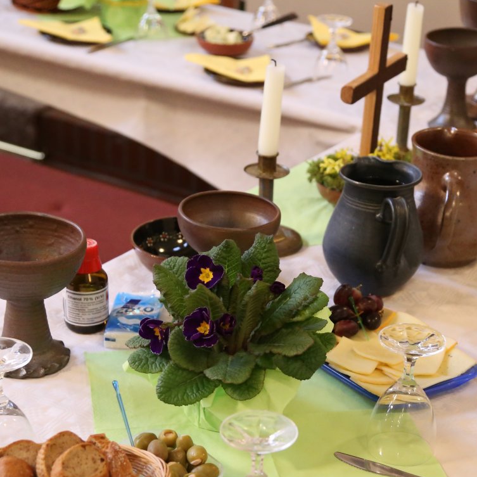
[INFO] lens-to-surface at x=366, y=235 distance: 1.84 m.
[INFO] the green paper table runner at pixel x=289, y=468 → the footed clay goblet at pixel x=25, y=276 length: 0.35 m.
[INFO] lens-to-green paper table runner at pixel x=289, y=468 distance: 1.56 m.
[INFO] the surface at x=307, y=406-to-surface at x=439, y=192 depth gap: 0.29 m.
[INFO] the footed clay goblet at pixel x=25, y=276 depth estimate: 1.60 m.
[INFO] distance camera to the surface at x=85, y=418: 1.61 m.
